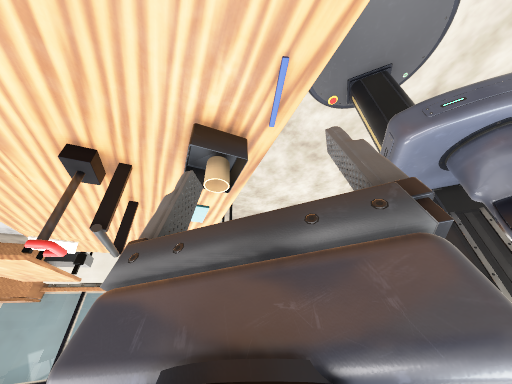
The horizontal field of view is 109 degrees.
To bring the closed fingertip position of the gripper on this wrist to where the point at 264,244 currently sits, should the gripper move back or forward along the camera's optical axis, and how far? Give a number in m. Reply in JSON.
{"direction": "back", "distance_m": 0.095}

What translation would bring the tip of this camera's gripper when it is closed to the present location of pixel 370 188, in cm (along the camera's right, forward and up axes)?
(3.7, -9.1, -2.4)

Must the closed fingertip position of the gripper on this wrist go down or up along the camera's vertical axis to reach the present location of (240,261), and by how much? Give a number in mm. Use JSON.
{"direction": "down", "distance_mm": 47}

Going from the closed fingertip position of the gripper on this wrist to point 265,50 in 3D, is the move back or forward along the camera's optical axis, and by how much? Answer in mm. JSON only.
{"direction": "forward", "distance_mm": 193}

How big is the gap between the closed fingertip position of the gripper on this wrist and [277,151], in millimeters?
1527

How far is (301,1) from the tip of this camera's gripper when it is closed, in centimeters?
31.7

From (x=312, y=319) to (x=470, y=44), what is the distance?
5.621 ft

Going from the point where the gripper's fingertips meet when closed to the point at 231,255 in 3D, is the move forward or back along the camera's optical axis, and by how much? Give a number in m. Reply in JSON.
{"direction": "back", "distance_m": 0.094}

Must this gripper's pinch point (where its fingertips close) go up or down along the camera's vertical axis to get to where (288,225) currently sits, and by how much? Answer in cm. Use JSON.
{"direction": "down", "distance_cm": 3.7}

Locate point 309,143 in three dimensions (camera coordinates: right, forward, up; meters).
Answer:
(0.453, 1.568, 0.411)

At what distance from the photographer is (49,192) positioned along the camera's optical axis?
0.708 metres

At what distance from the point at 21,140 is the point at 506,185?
1.101m

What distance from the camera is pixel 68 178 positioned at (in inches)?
25.27

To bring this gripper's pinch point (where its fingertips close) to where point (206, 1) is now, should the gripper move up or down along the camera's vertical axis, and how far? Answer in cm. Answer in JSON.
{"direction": "up", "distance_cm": 27.1}

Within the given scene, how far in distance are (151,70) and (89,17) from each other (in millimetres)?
100

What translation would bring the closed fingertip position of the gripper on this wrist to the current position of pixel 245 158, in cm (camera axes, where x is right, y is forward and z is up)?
(-2.9, 32.6, 6.1)

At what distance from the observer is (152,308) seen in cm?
5.4

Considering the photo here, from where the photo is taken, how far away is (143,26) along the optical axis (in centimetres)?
31.0

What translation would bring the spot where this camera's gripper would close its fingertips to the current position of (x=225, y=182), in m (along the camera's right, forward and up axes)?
(-0.099, 0.437, 0.005)

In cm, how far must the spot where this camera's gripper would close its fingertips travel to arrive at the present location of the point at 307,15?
32.0
